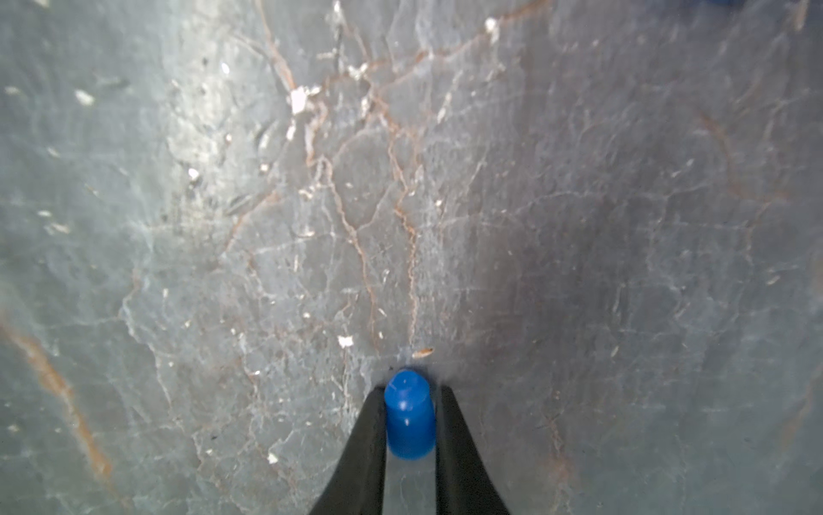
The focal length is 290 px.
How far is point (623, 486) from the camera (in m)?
0.125
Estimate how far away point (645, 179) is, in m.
0.082
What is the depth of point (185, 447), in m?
0.099
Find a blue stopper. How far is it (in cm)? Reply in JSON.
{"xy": [409, 406], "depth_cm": 8.6}
